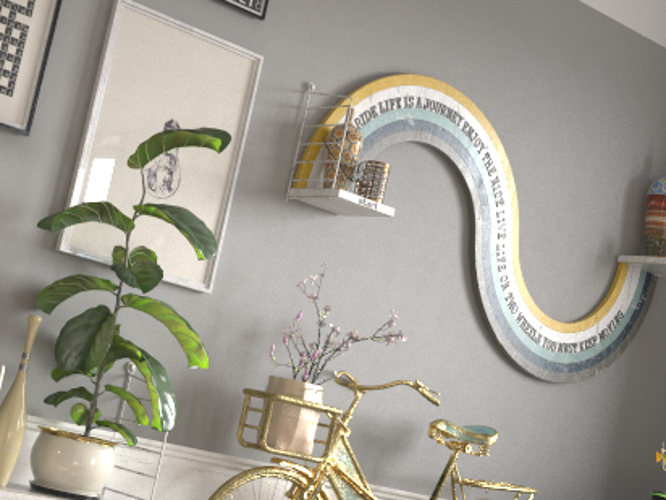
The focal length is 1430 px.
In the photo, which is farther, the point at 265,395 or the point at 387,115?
the point at 387,115

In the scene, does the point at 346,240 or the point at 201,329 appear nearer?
the point at 201,329

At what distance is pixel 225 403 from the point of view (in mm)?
4693

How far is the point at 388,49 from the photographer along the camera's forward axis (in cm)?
511

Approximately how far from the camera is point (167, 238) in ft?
14.8

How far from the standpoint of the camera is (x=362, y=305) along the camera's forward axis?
5069mm

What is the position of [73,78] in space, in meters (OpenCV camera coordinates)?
(-0.78, -0.52, 4.29)

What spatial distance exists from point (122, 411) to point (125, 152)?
0.80m

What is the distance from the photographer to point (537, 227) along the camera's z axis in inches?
222

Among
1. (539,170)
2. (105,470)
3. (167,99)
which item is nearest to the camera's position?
(105,470)

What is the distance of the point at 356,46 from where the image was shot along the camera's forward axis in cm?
501

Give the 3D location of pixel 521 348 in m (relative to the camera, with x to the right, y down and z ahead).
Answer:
(0.72, 0.38, 5.55)

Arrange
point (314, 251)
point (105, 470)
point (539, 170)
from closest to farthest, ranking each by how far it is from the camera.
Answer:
point (105, 470) → point (314, 251) → point (539, 170)

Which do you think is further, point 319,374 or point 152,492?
point 319,374

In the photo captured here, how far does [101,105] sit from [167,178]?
0.33 m

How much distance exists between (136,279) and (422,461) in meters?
1.69

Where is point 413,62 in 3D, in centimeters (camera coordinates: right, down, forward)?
(29, -67, 518)

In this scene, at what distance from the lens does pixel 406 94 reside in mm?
5120

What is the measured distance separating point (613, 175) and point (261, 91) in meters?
1.83

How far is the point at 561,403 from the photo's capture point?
5.77 meters

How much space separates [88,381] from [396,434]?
132cm

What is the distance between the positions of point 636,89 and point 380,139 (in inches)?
57.8

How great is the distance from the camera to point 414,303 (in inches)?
206
